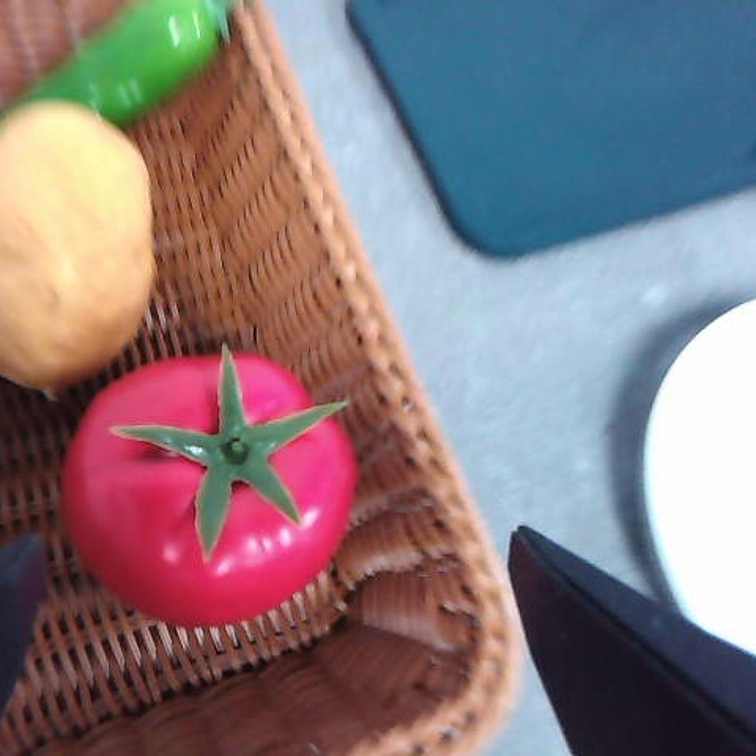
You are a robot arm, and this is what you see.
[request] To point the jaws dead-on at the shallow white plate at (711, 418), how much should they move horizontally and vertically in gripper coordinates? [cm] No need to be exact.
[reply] 17 centimeters to the right, then 5 centimeters down
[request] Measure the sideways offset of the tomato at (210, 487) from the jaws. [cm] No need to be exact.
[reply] 2 centimeters to the left
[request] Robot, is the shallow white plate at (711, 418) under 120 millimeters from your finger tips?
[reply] No
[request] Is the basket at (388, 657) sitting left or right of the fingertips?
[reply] Right
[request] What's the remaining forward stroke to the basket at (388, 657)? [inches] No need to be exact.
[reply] 3 inches
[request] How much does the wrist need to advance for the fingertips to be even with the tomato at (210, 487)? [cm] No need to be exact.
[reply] 6 centimeters
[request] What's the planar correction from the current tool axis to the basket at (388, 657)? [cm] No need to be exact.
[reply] 3 centimeters to the right, then 8 centimeters down
